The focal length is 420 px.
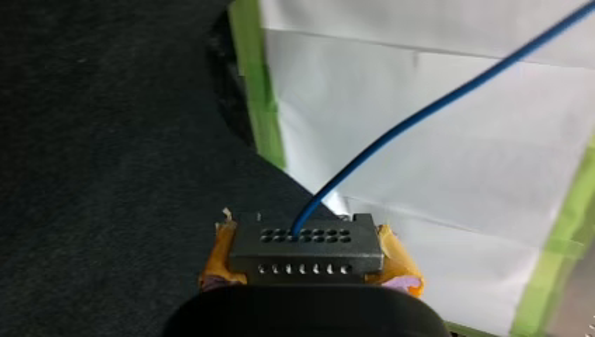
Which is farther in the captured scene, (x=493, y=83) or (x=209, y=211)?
(x=209, y=211)

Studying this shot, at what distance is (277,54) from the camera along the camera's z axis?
0.557 m

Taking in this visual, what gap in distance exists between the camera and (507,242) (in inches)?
21.83

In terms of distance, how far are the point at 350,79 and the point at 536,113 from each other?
8.34 inches

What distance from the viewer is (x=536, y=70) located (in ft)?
1.402

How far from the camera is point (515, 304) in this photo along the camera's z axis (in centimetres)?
60.1

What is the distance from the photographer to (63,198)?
0.387 meters

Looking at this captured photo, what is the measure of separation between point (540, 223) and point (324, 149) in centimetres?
29.3

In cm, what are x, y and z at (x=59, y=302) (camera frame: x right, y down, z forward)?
(-22.2, 11.3, 39.2)

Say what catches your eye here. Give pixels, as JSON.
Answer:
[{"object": "connector", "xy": [306, 249]}]

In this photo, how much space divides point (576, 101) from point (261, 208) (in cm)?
40.0

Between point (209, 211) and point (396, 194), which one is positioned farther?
point (396, 194)

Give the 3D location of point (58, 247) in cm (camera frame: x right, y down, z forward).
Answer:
(-22.2, 6.2, 39.1)

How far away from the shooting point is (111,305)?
42.9 centimetres

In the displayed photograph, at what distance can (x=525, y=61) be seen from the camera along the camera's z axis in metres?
0.428

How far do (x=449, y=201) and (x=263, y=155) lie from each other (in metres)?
0.287

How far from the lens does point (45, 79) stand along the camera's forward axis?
0.255 m

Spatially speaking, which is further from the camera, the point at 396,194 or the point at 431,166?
the point at 396,194
